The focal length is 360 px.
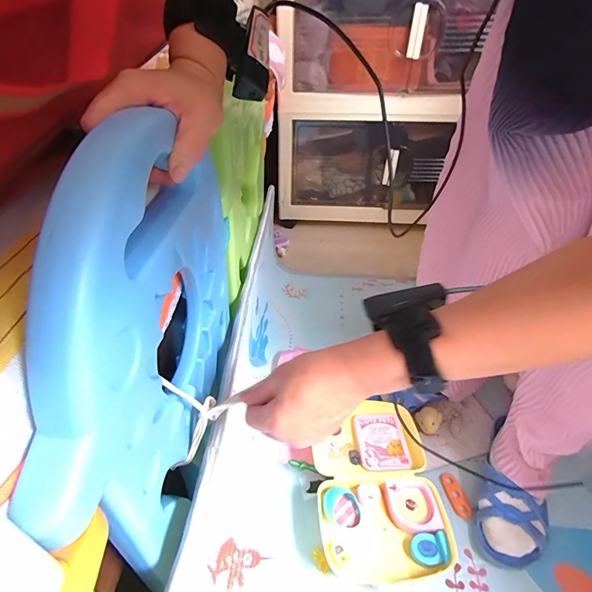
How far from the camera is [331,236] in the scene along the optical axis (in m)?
1.298

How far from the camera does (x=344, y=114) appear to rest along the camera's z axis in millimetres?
1125

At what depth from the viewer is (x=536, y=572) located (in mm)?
544

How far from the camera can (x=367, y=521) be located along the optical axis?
552mm

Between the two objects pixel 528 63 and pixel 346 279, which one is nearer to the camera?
pixel 528 63

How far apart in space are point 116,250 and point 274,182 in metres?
1.080

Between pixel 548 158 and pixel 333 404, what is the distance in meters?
0.422

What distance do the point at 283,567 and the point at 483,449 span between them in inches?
16.64

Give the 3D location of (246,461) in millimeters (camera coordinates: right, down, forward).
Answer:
(-91, 303, 638)

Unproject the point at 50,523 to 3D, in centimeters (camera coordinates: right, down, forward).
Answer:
(-12.5, 11.5, 17.0)

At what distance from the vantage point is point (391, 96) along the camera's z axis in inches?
42.21

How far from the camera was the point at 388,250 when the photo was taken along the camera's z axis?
126.2 cm

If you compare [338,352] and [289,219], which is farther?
[289,219]

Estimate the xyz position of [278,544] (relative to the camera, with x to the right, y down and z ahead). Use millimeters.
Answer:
(-28, 396, 552)

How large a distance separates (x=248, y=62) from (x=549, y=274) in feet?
0.967

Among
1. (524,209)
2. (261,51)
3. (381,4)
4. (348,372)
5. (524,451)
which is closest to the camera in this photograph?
(348,372)

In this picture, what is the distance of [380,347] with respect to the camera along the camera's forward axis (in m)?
0.287

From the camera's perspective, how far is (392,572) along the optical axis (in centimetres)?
51.0

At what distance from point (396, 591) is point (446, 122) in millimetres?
1179

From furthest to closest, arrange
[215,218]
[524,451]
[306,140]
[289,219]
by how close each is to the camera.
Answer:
[289,219]
[306,140]
[524,451]
[215,218]

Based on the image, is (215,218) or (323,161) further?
(323,161)

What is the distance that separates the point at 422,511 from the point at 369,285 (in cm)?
60.3

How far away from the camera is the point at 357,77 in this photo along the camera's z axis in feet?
3.513
